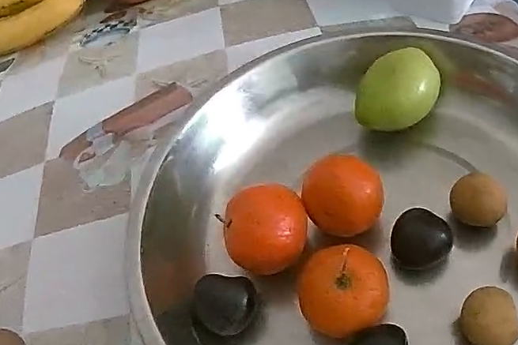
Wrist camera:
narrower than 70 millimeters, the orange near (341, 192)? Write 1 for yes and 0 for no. 1
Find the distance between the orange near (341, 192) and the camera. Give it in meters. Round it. ~0.20 meters
